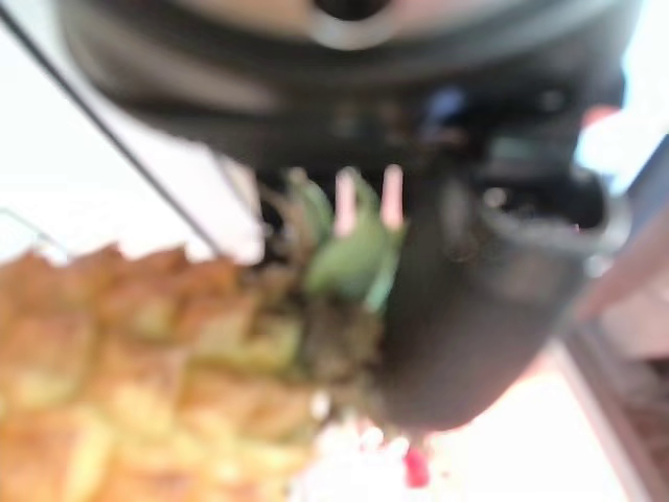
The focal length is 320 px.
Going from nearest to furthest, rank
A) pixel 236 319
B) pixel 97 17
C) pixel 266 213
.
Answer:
pixel 97 17
pixel 236 319
pixel 266 213

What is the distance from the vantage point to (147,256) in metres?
0.064

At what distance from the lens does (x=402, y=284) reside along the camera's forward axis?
2.25 inches

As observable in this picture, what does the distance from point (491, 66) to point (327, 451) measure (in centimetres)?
7.4

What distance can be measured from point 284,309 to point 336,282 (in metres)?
0.014

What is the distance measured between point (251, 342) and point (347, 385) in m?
0.023

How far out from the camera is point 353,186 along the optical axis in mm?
75

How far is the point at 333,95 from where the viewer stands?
4.9cm

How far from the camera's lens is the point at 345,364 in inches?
2.73

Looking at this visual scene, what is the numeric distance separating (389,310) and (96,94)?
0.057 meters

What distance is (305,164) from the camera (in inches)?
2.52

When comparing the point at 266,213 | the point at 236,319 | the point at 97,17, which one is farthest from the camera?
the point at 266,213

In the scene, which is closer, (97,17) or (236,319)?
(97,17)

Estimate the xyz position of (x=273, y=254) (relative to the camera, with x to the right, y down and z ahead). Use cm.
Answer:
(-2.0, -0.2, 8.3)

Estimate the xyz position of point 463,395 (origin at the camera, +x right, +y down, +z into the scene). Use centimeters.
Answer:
(2.0, 2.3, 5.5)

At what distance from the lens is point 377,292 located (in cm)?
7.6

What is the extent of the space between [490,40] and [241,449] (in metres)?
0.079

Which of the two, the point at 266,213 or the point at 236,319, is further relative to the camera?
the point at 266,213

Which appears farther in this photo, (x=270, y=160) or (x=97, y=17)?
(x=270, y=160)

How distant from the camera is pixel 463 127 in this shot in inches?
2.03

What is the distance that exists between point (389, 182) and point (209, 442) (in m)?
0.065

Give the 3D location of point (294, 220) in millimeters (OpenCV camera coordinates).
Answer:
(-14, -11, 81)

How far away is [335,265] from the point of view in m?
0.076
